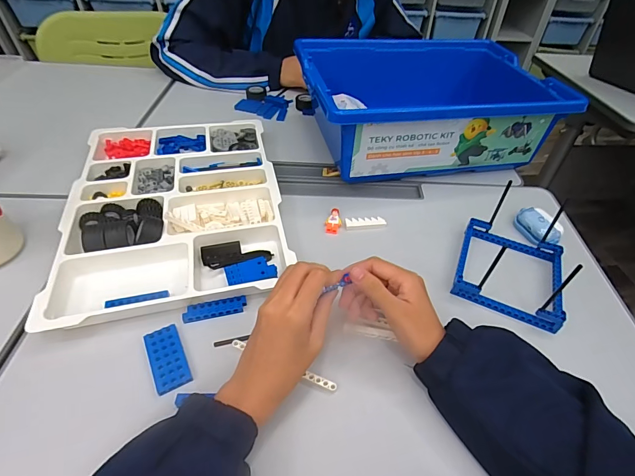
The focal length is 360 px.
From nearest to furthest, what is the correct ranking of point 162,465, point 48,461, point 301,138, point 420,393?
point 162,465
point 420,393
point 48,461
point 301,138

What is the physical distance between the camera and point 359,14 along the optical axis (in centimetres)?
95.2

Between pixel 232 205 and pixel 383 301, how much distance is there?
290 mm

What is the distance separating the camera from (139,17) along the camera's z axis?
107.9cm

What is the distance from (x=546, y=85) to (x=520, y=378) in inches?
20.25

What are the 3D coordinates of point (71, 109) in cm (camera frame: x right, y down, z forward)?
(-45.5, -24.2, 72.9)

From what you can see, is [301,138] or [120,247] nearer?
[120,247]

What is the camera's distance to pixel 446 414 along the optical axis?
13.12 inches

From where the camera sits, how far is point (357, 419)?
0.35 m

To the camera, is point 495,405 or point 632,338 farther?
point 632,338

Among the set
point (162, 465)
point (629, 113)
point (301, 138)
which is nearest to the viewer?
point (162, 465)

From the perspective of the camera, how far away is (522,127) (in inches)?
21.79

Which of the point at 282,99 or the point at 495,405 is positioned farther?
the point at 282,99

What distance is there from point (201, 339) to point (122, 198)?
0.24 meters

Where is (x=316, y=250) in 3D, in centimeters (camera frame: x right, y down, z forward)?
(0.1, 1.6, 49.4)

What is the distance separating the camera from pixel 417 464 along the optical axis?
32.0 cm

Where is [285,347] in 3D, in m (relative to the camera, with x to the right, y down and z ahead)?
(-0.025, 0.092, 0.310)

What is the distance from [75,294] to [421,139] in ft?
1.60

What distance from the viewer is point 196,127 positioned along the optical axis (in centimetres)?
66.7

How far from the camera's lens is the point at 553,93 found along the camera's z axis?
57.0cm

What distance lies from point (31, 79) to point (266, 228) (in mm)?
677

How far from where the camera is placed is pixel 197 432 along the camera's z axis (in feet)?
0.93

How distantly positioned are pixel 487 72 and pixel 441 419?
678mm
